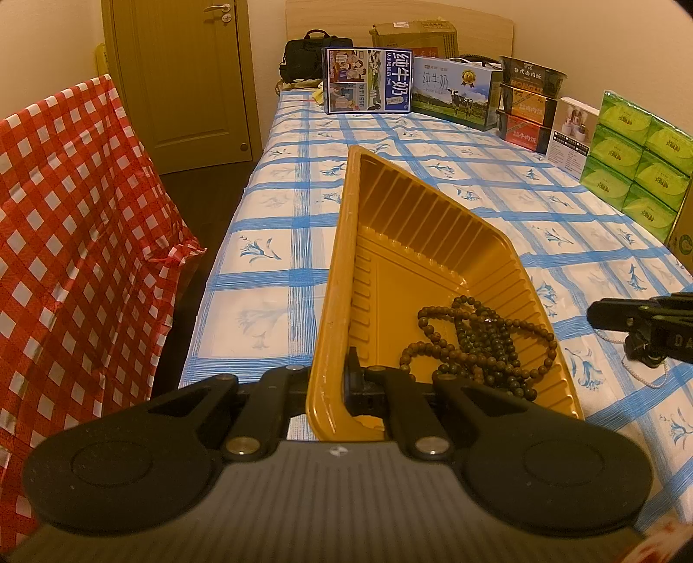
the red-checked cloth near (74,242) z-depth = 0.404m
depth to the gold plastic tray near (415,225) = 0.324m
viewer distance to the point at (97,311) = 0.448m
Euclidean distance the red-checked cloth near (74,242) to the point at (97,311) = 0.127m
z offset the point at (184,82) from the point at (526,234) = 1.087m
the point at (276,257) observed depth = 0.378m
